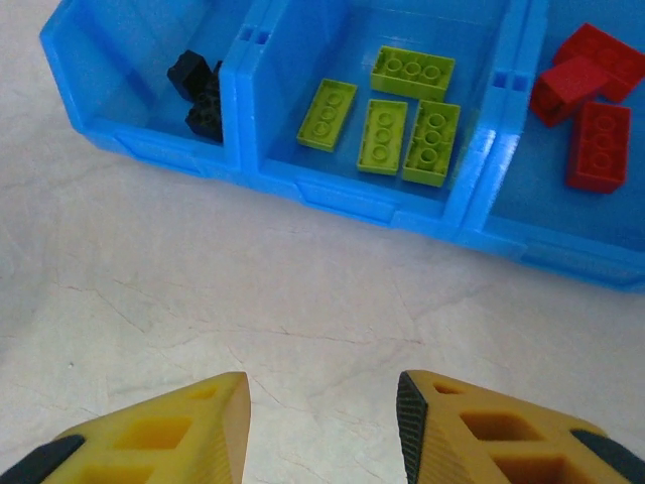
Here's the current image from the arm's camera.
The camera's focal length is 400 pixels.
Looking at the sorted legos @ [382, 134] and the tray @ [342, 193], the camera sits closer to the tray.
